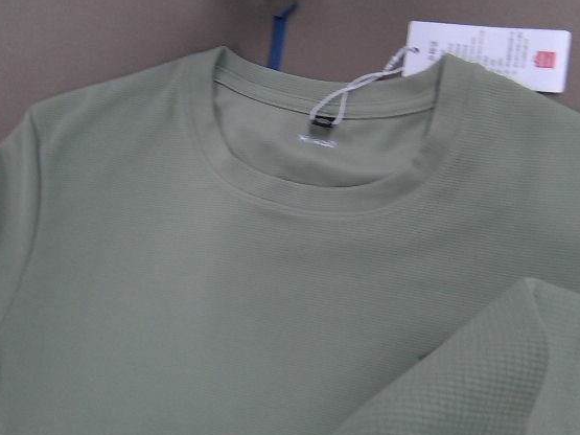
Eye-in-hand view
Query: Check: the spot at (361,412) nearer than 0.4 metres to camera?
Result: Yes
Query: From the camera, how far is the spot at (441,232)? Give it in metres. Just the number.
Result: 0.318
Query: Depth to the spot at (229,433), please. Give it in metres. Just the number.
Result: 0.336
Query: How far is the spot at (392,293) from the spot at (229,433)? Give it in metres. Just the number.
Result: 0.149
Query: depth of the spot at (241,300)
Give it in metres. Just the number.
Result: 0.344
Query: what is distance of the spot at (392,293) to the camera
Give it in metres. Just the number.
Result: 0.321
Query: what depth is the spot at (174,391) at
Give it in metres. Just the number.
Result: 0.348
